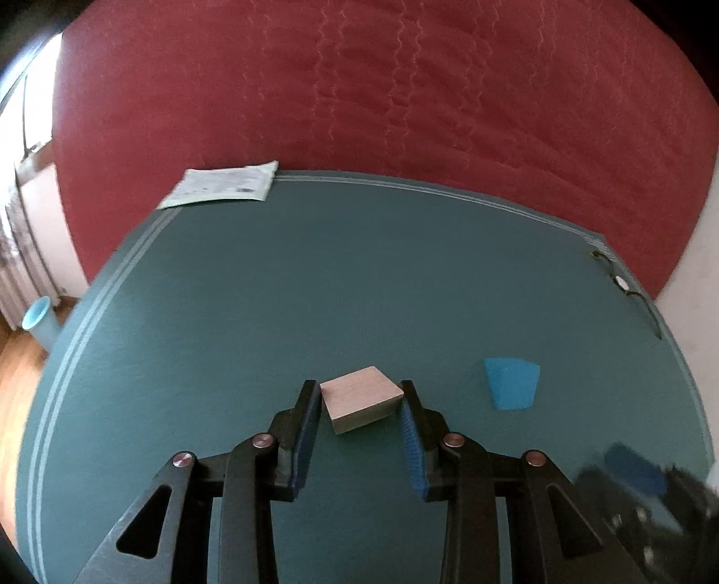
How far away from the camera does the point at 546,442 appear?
13.1 cm

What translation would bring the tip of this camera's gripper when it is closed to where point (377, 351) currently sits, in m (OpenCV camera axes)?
(0.010, -0.014, 0.035)

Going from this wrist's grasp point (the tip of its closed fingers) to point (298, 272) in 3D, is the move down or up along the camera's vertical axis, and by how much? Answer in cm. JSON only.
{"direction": "up", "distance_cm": 6.8}

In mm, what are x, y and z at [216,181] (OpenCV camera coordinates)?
(-187, -175, 294)

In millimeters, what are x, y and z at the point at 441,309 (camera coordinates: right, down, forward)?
(59, -5, 196)

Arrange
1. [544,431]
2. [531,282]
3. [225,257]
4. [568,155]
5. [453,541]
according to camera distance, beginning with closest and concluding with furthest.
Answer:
1. [453,541]
2. [544,431]
3. [225,257]
4. [531,282]
5. [568,155]

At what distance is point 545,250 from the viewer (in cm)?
28.9

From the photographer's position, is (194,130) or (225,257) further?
(194,130)

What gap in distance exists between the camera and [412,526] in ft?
0.33

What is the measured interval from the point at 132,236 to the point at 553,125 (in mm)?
591

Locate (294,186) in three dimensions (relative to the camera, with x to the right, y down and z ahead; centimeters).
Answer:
(-8.2, -15.9, 30.7)

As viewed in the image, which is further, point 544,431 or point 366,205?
point 366,205

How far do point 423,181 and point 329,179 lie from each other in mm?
139

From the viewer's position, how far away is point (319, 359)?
158 millimetres

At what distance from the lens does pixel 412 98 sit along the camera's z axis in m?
0.28

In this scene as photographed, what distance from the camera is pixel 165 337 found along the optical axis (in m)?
0.15

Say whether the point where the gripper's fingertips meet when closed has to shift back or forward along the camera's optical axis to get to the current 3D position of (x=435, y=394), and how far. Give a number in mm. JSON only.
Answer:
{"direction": "forward", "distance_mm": 20}

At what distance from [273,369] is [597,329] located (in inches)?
11.63

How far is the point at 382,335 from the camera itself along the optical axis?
174 mm

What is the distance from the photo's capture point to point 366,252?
0.23 meters

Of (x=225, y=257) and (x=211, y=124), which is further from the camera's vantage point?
(x=211, y=124)

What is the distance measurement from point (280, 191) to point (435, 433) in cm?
30.7

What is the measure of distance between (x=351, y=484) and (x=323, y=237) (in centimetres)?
19.6

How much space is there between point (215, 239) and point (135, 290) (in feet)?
0.29

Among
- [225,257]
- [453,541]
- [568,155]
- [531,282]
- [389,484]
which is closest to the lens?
[453,541]

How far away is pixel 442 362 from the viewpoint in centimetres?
16.5

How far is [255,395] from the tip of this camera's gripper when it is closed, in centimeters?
5.7
